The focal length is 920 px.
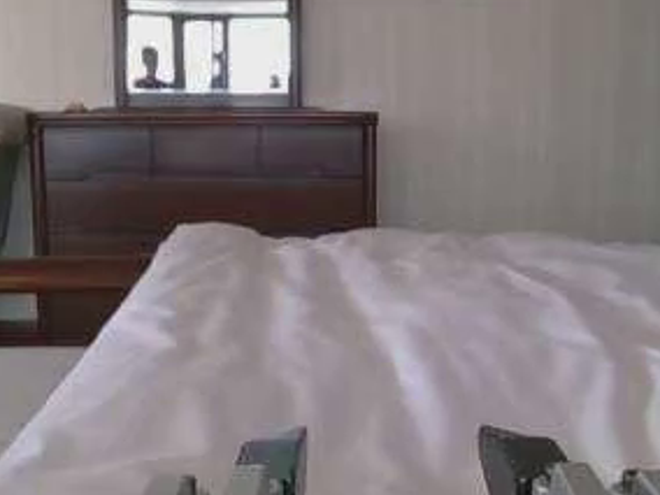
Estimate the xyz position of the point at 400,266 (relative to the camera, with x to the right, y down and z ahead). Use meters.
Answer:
(0.095, 0.025, 1.230)

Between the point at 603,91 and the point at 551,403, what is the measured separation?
3279 millimetres

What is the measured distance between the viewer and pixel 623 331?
82.8 cm

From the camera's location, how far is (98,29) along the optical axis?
3477 millimetres

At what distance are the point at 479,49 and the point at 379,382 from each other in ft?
10.247

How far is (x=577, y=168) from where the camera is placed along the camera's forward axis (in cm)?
372.1

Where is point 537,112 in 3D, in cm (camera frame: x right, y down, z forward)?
(83.7, -54.2, 368.1)

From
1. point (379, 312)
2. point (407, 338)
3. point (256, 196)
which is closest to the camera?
point (407, 338)

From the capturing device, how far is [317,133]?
3.119 m

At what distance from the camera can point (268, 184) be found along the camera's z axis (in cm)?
312.1

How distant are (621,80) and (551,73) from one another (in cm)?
29.2

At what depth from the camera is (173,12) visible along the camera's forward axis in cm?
346.4

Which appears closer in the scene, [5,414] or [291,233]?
[5,414]

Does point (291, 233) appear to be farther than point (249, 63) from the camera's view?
No

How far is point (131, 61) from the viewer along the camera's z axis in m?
3.460

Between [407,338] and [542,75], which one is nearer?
[407,338]

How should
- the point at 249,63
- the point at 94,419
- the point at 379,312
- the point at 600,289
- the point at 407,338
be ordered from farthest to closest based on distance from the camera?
the point at 249,63
the point at 600,289
the point at 379,312
the point at 407,338
the point at 94,419

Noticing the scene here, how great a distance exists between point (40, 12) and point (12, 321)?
3.854 feet

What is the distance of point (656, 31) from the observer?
3678 millimetres

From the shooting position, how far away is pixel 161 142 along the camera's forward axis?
3.072 meters

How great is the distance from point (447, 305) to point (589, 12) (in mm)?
3045

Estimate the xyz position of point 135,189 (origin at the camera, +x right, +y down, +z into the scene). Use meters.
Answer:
(-0.646, -0.194, 3.079)

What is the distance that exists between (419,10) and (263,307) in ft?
9.398
